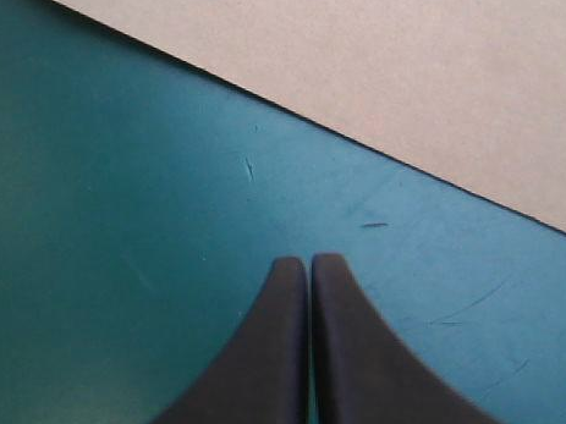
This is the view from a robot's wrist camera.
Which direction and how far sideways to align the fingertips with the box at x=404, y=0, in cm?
4.2 cm to the right.
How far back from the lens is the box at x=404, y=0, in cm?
About 25.0 cm.
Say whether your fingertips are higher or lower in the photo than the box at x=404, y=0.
Lower.
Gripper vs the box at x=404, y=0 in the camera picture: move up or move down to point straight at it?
Up.
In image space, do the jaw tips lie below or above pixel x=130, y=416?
Above.
